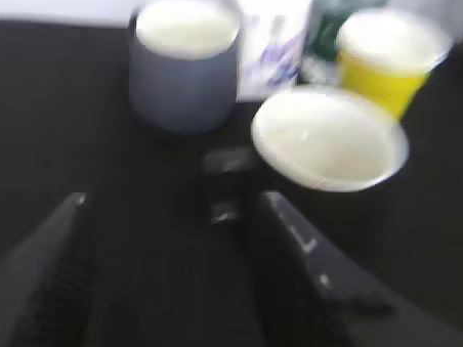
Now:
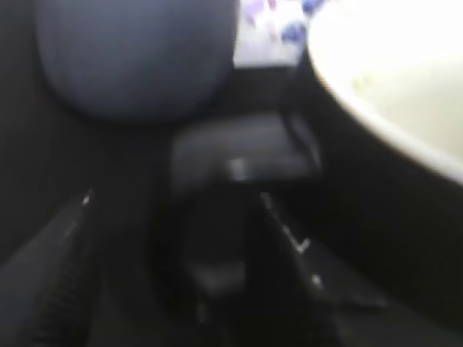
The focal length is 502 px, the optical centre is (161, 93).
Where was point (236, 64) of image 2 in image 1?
[238, 99]
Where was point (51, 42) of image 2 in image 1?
[140, 91]
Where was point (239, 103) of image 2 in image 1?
[238, 124]
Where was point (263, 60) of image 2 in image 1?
[255, 97]
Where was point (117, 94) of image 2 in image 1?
[173, 120]
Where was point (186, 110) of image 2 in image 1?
[209, 128]
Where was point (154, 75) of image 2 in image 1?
[193, 111]
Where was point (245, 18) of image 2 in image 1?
[244, 74]
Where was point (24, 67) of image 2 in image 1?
[118, 99]
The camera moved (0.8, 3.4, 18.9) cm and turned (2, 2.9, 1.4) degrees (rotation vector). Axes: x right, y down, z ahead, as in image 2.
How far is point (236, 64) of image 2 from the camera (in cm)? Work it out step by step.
In image 1: (238, 99)
Lens distortion: small
Without the rotation = (238, 99) rotated by (-2, -2.9, -1.4) degrees = (213, 115)
Shift in y = 115 - 64 = 51 px
Pixels from centre = 115 - 93 = 22 px
Depth = (focal length * move down - pixels from centre * move ahead) / shift = (502 * 3.4 - 22 * 18.9) / 51 = (1706.8 - 415.8) / 51 = 1291 / 51 = 25.3 cm
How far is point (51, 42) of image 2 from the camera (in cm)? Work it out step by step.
In image 1: (140, 91)
Lens distortion: small
Without the rotation = (140, 91) rotated by (-2, -2.9, -1.4) degrees = (115, 109)
Shift in y = 109 - 42 = 67 px
Pixels from centre = 109 - 93 = 16 px
Depth = (focal length * move down - pixels from centre * move ahead) / shift = (502 * 3.4 - 16 * 18.9) / 67 = (1706.8 - 302.4) / 67 = 1404.4 / 67 = 21.0 cm
